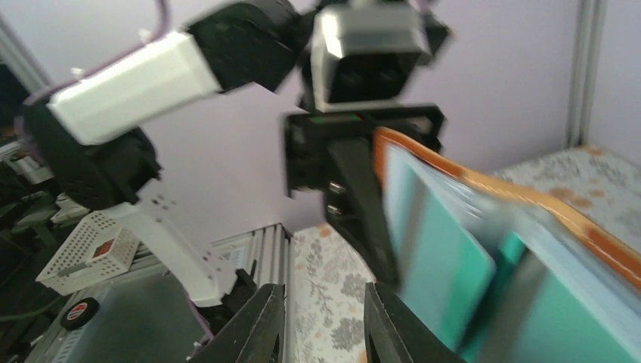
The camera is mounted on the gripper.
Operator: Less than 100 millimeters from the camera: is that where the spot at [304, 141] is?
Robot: no
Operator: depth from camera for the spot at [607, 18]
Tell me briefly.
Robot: The depth is 587 millimeters.
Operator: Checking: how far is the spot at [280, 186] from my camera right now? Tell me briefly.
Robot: The spot at [280, 186] sits about 773 millimeters away.
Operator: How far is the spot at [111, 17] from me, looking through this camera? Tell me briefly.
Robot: 563 millimeters from the camera.
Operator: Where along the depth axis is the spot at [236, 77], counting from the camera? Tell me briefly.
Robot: Somewhere near 251 millimeters.
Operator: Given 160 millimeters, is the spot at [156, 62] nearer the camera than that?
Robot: no
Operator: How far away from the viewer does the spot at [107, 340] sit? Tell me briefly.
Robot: Roughly 675 millimeters.
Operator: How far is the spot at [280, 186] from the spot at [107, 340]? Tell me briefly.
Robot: Around 487 millimeters, point to point.
